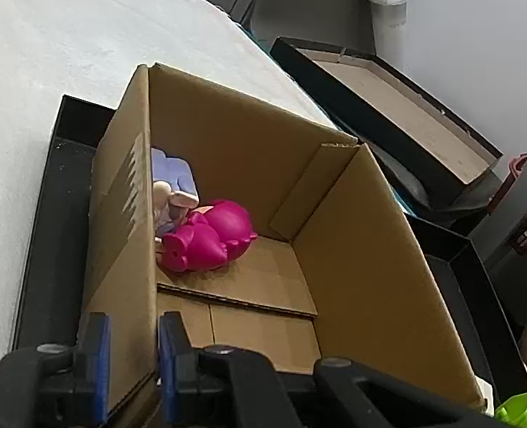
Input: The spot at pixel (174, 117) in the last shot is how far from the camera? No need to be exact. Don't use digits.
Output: Twelve inches
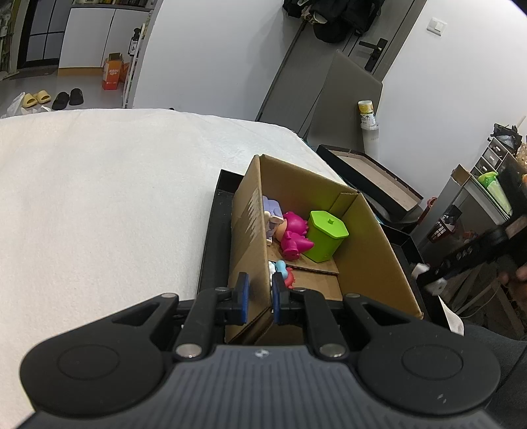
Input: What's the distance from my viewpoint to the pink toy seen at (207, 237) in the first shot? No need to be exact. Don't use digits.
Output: Eleven inches
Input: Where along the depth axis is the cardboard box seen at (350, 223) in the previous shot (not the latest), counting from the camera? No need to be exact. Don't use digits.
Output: Thirteen inches
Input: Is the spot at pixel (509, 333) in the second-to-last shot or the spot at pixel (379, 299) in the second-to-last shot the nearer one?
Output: The spot at pixel (379, 299) in the second-to-last shot
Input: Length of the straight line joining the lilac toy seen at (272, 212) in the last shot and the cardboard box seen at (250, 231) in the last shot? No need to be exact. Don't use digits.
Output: Three inches
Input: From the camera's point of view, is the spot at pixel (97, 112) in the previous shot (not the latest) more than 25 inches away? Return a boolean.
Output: False
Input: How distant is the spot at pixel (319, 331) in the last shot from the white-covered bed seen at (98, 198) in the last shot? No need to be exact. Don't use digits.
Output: Twelve inches
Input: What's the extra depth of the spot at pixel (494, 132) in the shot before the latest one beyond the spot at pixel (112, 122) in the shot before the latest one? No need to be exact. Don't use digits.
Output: Twenty-eight inches
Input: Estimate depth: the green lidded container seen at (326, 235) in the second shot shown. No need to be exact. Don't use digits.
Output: Eleven inches
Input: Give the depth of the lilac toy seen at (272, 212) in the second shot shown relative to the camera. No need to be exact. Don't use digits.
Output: Eleven inches
